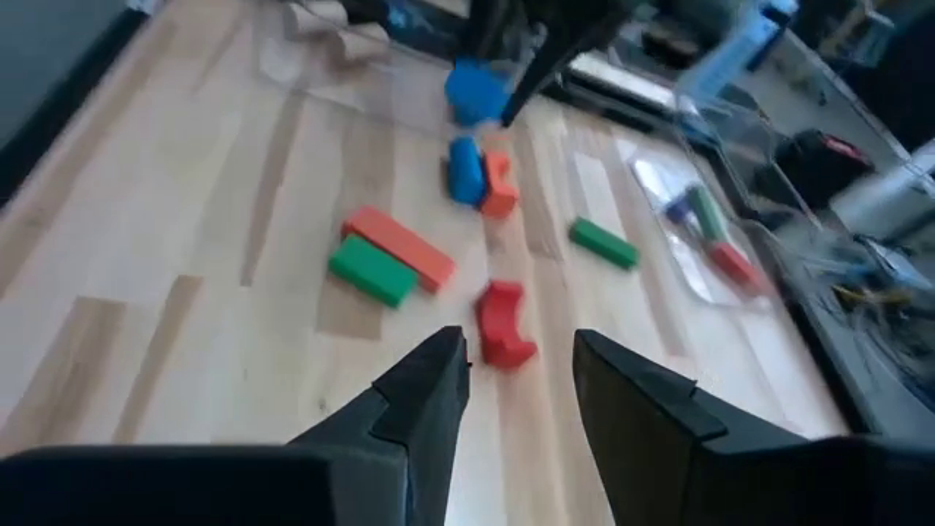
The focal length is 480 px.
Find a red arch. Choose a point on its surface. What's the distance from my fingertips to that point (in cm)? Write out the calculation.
Where the fingertips would meet: pixel (521, 345), depth ~ 10.9 cm
Red arch: pixel (503, 322), depth ~ 36.5 cm
Ahead = object depth - fingertip depth = 36.5 - 10.9 = 25.6 cm
Right of the fingertips ~ 1.1 cm
Down from the fingertips ~ 2.6 cm
Distance = sqrt(ahead**2 + right**2 + down**2) = sqrt(25.6**2 + 1.1**2 + 2.6**2) = 25.8 cm
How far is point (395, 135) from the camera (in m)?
0.464
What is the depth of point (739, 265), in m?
0.549
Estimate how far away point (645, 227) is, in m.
0.549
